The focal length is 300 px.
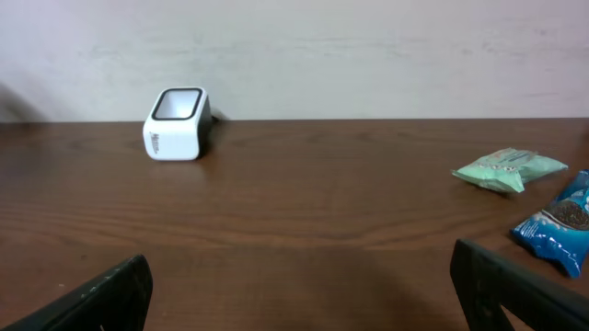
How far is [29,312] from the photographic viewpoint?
26.2 centimetres

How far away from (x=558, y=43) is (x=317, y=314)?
0.614 metres

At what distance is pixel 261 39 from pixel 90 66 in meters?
0.336

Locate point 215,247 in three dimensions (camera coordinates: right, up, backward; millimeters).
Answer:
(-82, -90, -322)

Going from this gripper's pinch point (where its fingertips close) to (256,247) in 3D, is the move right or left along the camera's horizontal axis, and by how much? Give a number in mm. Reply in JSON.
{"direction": "left", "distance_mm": 38}

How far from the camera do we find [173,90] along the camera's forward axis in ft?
1.655

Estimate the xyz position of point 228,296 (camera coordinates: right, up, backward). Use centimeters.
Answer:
(-5.7, -12.1, -27.1)

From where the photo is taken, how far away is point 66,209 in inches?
15.10

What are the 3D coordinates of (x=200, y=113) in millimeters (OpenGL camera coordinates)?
(-143, 79, -466)

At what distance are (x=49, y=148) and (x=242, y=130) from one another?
34.5 centimetres

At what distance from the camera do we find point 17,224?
36.0cm

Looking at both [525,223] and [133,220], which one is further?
[133,220]

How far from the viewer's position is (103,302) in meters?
0.073

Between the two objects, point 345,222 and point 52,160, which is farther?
point 52,160

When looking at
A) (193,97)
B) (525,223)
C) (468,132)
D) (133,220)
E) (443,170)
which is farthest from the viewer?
(468,132)

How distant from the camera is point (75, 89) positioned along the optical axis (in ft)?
1.944

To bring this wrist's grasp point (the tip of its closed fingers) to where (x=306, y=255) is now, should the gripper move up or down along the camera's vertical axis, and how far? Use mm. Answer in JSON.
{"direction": "down", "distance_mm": 60}

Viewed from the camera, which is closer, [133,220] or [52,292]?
[52,292]

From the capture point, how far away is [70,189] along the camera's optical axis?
420mm

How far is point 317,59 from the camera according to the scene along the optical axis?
53.6cm

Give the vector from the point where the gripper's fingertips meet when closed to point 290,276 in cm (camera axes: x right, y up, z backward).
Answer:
(-0.1, -7.3, -19.3)

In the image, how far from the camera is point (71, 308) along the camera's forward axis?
0.209ft

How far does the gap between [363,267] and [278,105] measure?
14.85 inches

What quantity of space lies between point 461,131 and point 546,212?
26.7 centimetres

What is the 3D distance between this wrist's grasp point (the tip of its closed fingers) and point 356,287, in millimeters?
207

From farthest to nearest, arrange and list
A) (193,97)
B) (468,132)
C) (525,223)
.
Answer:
1. (468,132)
2. (193,97)
3. (525,223)

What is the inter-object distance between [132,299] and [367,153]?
1.450ft
